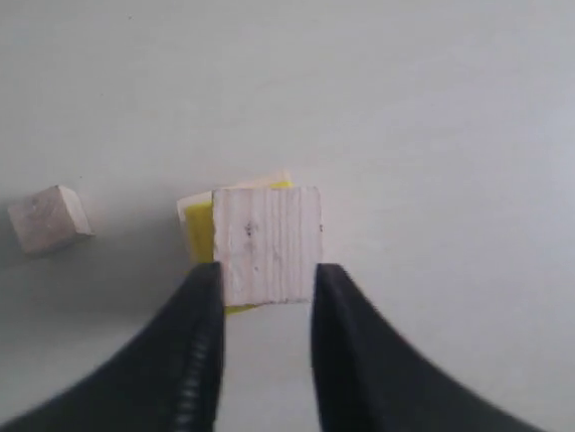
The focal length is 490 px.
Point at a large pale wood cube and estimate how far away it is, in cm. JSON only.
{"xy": [266, 228], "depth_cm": 20.7}
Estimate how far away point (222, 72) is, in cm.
41.8
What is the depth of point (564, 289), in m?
0.412
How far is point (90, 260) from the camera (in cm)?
38.5
